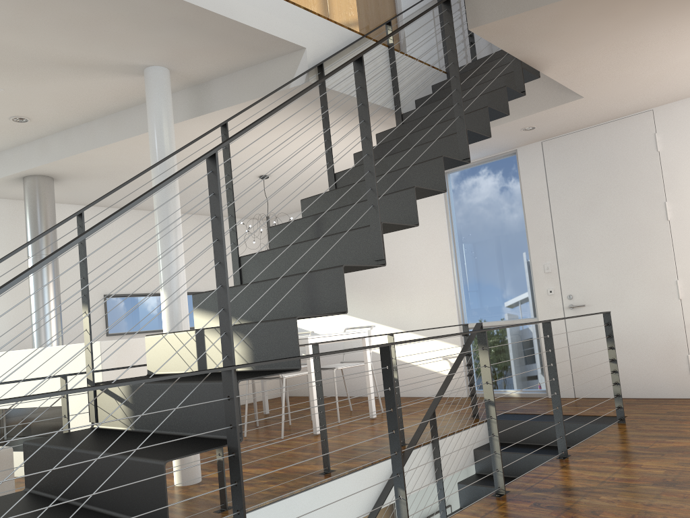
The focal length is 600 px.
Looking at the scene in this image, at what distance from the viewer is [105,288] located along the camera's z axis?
586cm

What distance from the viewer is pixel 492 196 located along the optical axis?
5.55 m

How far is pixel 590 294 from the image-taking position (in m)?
4.88

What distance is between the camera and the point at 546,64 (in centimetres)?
353

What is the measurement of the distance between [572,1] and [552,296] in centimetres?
280

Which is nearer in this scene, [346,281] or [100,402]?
[100,402]

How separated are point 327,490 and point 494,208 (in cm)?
331

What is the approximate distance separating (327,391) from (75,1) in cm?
497

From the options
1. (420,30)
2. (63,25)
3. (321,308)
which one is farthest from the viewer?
(420,30)

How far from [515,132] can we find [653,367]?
6.95 ft

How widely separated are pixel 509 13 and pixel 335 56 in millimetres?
1136

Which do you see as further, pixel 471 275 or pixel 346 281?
pixel 346 281

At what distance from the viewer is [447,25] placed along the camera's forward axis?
2.92 metres

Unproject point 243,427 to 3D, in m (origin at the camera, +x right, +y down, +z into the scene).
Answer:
(-0.87, 1.32, 5.15)

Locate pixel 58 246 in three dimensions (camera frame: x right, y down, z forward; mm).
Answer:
(-2675, -263, 5586)

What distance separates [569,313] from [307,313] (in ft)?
11.4

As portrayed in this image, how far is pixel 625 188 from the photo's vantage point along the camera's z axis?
4694 millimetres

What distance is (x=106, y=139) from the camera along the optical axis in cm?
416

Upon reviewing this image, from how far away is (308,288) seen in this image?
2.18 m

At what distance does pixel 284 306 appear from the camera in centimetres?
227

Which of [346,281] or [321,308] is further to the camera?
[346,281]

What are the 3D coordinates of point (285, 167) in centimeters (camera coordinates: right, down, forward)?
(-52, -93, 519)

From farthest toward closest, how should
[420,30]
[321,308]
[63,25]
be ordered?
[420,30]
[63,25]
[321,308]
